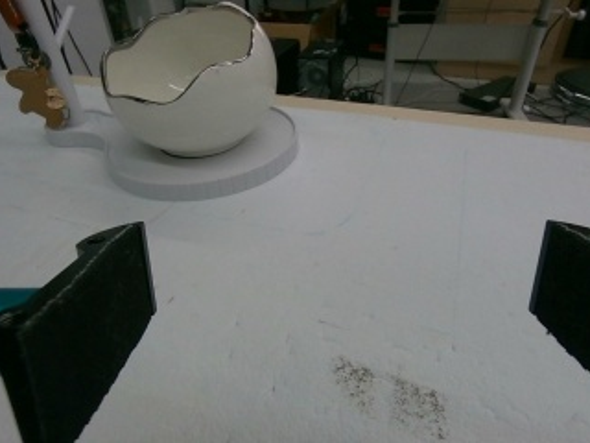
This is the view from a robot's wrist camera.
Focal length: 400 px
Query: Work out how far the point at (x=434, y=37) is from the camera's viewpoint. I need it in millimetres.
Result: 1813 mm.
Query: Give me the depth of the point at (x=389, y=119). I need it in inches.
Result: 15.8 in.
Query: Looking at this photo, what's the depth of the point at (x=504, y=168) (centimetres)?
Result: 31.8 cm.
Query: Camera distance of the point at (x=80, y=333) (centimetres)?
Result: 6.5 cm.
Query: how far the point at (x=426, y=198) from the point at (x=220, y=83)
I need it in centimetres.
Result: 16.6 cm.
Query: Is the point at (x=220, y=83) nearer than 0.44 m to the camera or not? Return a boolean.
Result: True
